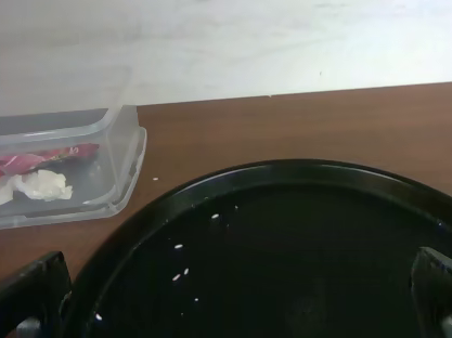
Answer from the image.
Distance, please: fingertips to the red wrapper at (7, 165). about 0.378 m
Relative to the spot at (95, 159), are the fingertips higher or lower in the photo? lower
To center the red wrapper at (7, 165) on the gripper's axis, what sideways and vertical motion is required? 0.254 m to the left; 0.114 m down
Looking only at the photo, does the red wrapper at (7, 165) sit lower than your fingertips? no
